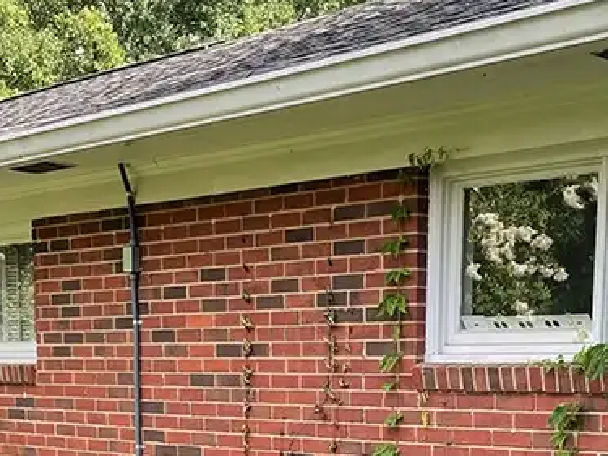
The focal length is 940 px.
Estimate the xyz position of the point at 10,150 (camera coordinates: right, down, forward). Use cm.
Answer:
(-121, -32, 399)

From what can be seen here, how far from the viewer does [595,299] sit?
3.14 metres

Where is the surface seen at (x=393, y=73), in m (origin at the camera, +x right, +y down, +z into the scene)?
(0.27, -0.46, 2.79)

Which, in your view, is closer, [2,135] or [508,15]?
[508,15]

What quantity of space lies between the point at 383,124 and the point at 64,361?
7.49 feet

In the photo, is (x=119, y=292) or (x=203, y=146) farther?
(x=119, y=292)

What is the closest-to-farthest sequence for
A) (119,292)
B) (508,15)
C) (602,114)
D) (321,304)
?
(508,15) < (602,114) < (321,304) < (119,292)

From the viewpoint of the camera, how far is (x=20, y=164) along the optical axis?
408cm

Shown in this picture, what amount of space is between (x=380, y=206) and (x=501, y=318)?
640mm

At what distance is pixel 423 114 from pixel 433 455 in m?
1.26

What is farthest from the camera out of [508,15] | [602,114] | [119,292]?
[119,292]

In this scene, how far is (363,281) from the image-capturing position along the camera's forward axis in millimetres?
3672

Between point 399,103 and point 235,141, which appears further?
point 235,141

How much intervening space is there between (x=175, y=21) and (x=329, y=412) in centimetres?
1704

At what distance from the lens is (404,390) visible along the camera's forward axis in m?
3.53

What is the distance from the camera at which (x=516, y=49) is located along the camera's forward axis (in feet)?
8.20

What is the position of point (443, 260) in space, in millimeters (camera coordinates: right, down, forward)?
(530, 123, 3524)

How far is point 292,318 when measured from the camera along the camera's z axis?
390cm

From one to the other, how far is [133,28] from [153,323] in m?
15.8

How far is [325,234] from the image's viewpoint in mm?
3806

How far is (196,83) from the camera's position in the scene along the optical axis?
3.80m

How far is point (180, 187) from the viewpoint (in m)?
4.28

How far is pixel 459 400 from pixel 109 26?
14348 mm
